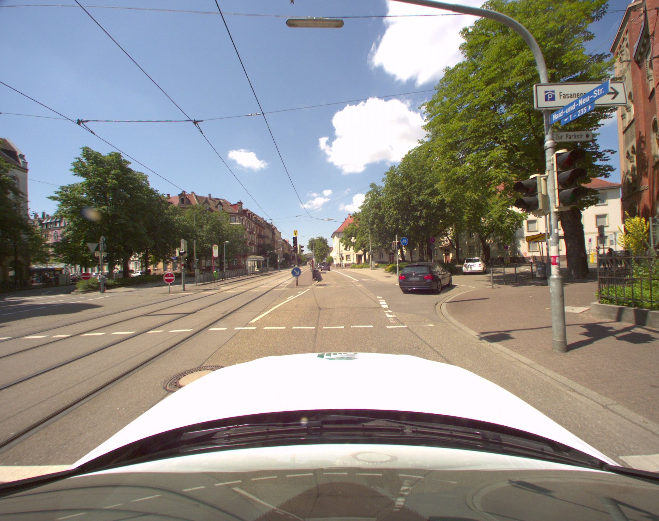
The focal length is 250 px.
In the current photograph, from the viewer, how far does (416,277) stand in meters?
10.8

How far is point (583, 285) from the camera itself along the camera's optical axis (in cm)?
1012

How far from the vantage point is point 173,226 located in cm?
3022

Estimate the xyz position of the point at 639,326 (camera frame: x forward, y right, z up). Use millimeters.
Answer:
(4635, 5747, -1258)

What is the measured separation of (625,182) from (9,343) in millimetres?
32346

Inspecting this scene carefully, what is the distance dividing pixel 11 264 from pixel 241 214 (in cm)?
4205

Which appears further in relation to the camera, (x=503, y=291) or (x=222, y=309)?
(x=503, y=291)

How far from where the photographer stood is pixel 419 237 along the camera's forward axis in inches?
1126

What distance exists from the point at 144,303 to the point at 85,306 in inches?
112

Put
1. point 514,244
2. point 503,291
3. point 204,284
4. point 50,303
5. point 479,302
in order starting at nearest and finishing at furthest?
point 479,302
point 503,291
point 50,303
point 204,284
point 514,244

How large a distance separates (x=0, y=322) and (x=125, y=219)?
58.2 ft

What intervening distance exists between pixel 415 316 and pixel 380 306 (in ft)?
6.13

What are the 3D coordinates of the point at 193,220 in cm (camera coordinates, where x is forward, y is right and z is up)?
(3754, -2134, 577)

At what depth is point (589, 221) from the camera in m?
35.1

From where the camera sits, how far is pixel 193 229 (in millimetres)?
34296

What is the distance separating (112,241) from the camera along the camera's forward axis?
2489 cm

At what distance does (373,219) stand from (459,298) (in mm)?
17161

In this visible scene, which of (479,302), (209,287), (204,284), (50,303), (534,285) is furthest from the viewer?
(204,284)

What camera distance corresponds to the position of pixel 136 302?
11.8 m

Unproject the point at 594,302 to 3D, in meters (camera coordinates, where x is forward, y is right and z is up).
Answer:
(5.53, 5.84, -0.96)

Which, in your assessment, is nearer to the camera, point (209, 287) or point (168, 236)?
point (209, 287)

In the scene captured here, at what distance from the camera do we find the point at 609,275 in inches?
218

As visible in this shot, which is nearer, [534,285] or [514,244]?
[534,285]
